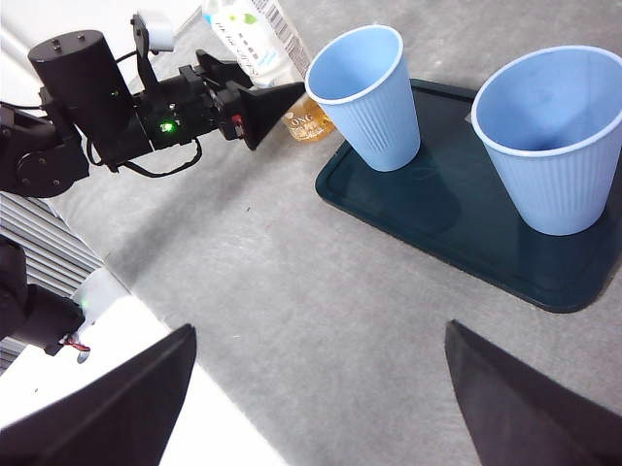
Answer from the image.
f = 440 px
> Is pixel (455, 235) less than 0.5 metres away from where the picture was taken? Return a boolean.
true
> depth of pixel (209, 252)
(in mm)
From the viewpoint of this photo, pixel (209, 252) is 478 millimetres away.
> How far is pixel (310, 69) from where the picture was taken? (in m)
Pixel (310, 69) lies at roughly 0.368 metres from the camera.
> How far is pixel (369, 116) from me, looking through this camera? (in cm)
Along the camera's viewing axis, pixel (369, 116) is 34.5 centimetres out.
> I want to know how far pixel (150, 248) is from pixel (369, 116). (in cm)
The estimated distance from pixel (369, 116) to pixel (150, 248) is 32.6 centimetres.
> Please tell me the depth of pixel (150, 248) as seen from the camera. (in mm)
From where the picture was taken, pixel (150, 248) is about 530 millimetres away.
